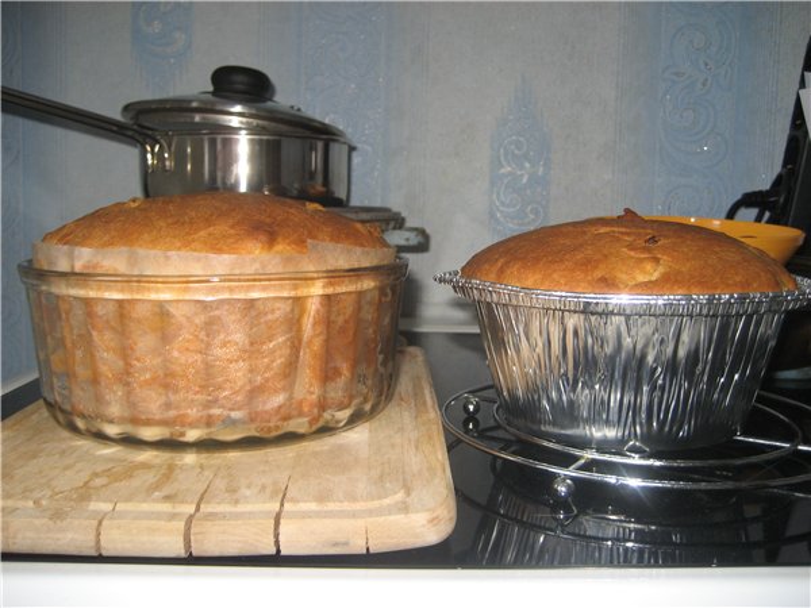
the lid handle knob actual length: 5.0 centimeters.
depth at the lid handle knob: 65.6 centimeters.
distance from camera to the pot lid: 61.2 centimeters.
